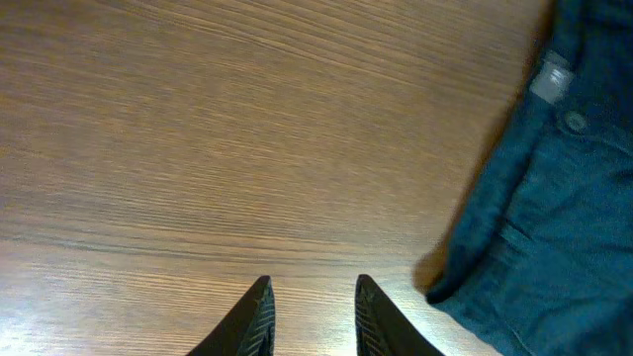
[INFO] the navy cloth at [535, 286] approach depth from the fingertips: 151 millimetres
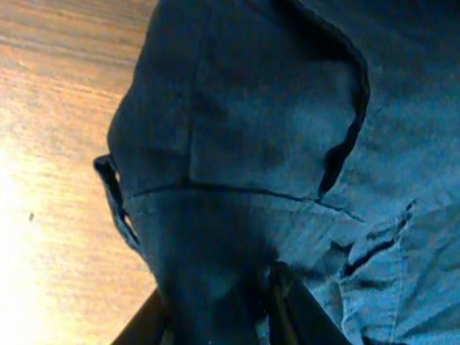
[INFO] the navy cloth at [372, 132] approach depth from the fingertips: 116 millimetres
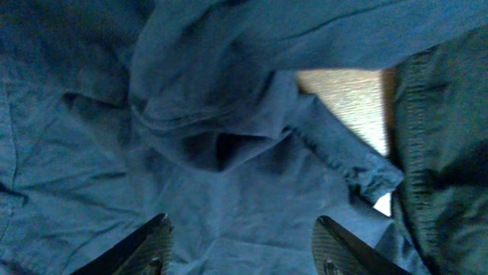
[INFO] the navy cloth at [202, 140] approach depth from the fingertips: 102 millimetres
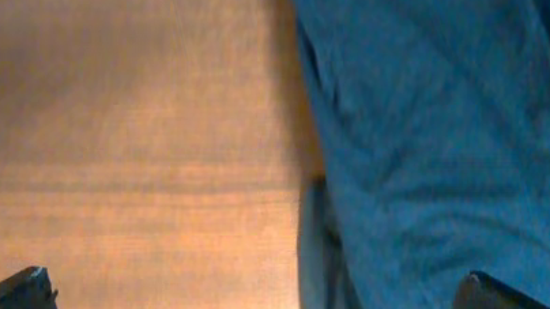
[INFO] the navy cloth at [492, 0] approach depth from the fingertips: 231 millimetres
